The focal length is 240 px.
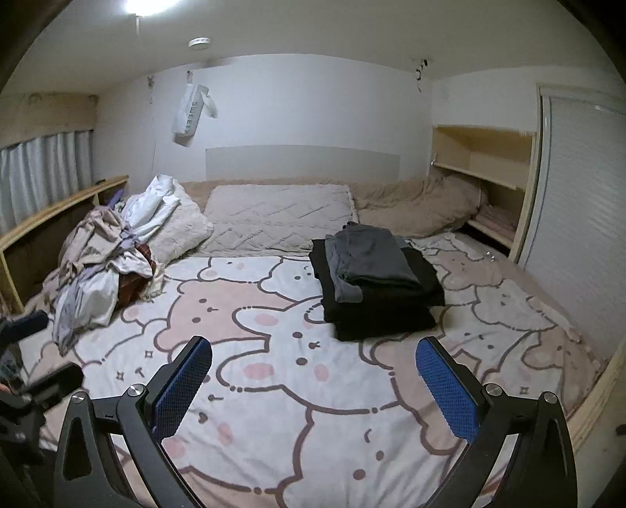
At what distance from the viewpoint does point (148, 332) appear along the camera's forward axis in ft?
1.630

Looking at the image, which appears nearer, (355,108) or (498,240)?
(498,240)

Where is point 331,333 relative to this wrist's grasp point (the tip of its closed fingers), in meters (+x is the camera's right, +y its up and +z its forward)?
(0.037, -0.115, 0.417)

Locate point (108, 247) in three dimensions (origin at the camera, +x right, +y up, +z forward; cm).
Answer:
(-61.3, 6.2, 52.0)

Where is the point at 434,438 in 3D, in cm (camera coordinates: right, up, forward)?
(19.6, -27.9, 28.7)

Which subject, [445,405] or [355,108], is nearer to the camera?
[445,405]

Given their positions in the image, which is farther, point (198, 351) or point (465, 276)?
point (465, 276)

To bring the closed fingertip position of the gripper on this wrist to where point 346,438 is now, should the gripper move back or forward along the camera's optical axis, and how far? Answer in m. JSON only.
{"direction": "forward", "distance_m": 0.181}

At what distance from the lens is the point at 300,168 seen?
4.089 ft

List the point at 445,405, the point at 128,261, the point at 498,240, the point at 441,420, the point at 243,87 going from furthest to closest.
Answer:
the point at 243,87
the point at 498,240
the point at 128,261
the point at 441,420
the point at 445,405

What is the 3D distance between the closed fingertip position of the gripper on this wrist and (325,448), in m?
0.292

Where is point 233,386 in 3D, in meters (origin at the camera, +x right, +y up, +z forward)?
(-0.154, -0.222, 0.398)

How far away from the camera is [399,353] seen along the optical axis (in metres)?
0.483

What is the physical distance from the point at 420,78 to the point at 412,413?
160.5 cm

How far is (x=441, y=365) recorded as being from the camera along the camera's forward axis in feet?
0.280

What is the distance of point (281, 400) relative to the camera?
0.380 metres

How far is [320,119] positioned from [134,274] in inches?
45.08

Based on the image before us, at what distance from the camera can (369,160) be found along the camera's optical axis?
1.278 meters

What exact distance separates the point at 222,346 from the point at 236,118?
1.148 metres

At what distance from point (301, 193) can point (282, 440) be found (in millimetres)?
916

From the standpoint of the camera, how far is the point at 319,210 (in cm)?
95.3

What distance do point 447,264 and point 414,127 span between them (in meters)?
0.920

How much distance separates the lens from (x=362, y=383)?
416 mm

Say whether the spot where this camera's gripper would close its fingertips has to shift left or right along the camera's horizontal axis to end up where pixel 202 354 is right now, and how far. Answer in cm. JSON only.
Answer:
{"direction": "left", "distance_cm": 5.2}

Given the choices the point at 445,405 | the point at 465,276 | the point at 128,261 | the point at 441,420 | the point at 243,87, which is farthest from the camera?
the point at 243,87

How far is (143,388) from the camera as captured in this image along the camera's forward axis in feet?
0.200

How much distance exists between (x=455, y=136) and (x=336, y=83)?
834mm
